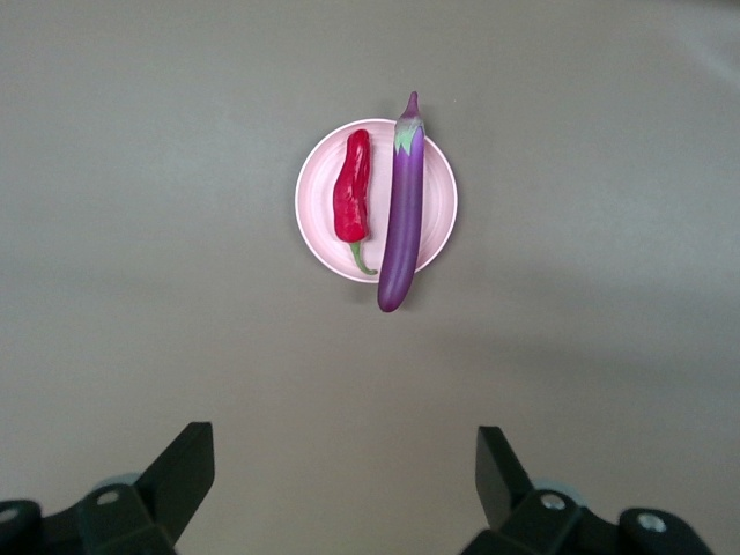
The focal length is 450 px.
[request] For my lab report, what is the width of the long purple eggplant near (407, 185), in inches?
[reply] Approximately 1.4 inches.
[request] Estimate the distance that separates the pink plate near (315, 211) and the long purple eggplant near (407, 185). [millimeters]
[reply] About 128 millimeters, straight-line.
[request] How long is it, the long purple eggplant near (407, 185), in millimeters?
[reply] That's around 249 millimeters.
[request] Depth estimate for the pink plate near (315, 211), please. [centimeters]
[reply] 56.6 centimeters or so.
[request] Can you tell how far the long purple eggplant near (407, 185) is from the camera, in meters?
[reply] The long purple eggplant near (407, 185) sits about 0.507 meters away.
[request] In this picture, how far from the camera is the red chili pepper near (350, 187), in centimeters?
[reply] Looks like 53.2 centimeters.
